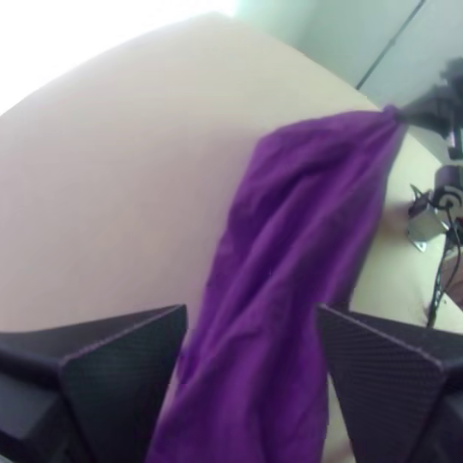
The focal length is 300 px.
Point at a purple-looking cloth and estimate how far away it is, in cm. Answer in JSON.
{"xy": [246, 415], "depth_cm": 24.9}
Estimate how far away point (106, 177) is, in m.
0.338
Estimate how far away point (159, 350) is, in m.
0.081
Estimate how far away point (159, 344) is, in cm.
8.3
